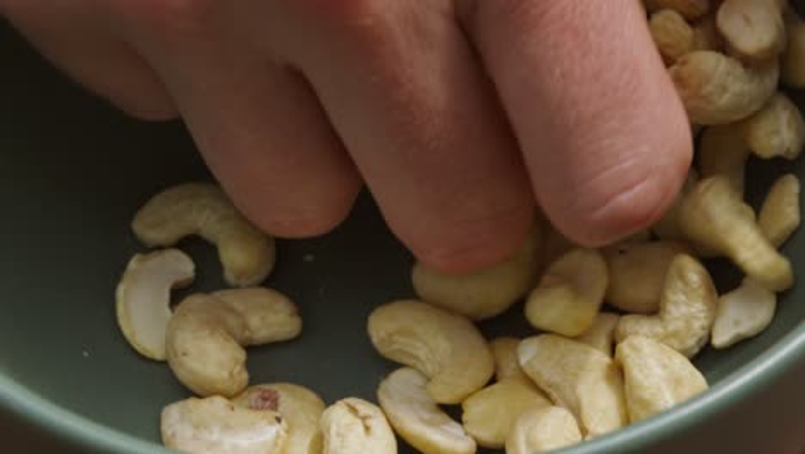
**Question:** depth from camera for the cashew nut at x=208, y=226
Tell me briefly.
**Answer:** Roughly 385 mm from the viewpoint.

